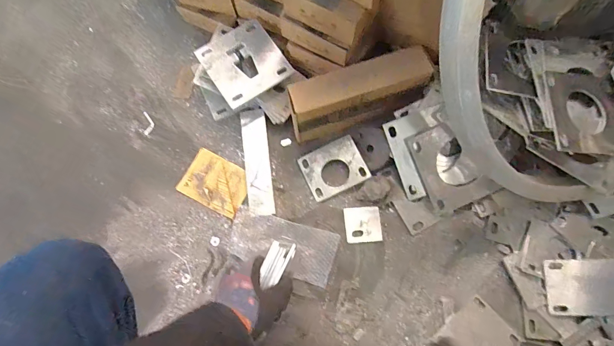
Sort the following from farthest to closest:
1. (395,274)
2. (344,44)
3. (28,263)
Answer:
(395,274) → (344,44) → (28,263)

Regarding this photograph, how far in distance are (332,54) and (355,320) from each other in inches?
19.27

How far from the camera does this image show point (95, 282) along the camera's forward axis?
1.241ft

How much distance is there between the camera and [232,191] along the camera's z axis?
2.283 ft

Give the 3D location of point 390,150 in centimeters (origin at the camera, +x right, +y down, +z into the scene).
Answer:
(16.4, -4.5, 66.9)

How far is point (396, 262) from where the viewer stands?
659 millimetres

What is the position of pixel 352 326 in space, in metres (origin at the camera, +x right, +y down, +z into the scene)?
(0.084, 0.280, 0.625)

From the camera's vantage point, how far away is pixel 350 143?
700mm

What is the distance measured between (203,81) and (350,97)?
31.8cm

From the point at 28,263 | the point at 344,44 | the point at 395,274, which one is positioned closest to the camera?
the point at 28,263

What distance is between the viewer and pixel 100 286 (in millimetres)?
381

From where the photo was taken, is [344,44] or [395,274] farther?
[395,274]

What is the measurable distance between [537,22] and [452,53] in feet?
1.014

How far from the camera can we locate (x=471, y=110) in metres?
0.462

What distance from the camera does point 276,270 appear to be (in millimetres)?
445

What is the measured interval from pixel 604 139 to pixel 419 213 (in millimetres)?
322

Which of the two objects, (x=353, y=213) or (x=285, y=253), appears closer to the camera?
(x=285, y=253)

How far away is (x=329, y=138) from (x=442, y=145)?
22.3cm

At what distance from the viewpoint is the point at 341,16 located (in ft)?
1.819

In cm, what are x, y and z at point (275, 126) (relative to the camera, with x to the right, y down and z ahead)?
(-6.8, -9.8, 72.9)

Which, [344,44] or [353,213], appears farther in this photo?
[353,213]

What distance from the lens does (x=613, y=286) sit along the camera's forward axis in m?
0.597

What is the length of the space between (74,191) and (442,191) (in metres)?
0.738
